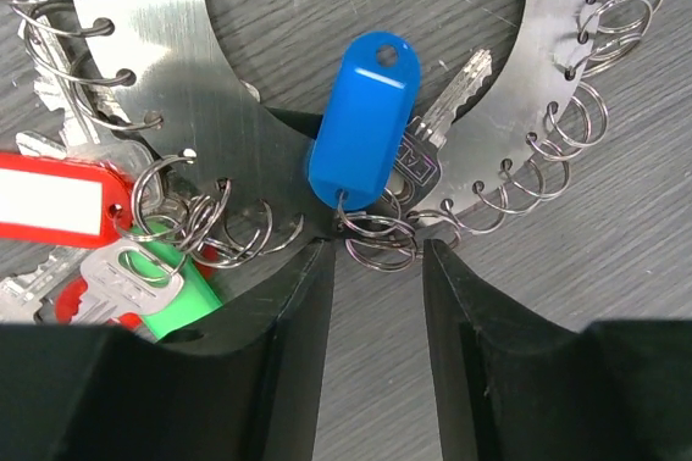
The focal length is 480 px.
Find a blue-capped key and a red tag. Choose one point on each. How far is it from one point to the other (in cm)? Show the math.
Blue-capped key: pixel (372, 95), depth ≈ 12.4 cm
Red tag: pixel (55, 201), depth ≈ 12.1 cm
Difference in the image plane ≈ 8.5 cm
Depth difference = 12.4 - 12.1 = 0.3 cm
Straight-line distance = sqrt(difference in the image plane^2 + depth difference^2) = sqrt(8.5^2 + 0.3^2) = 8.5 cm
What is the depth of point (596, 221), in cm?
17.9
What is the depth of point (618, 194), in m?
0.177
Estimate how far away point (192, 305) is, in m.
0.140
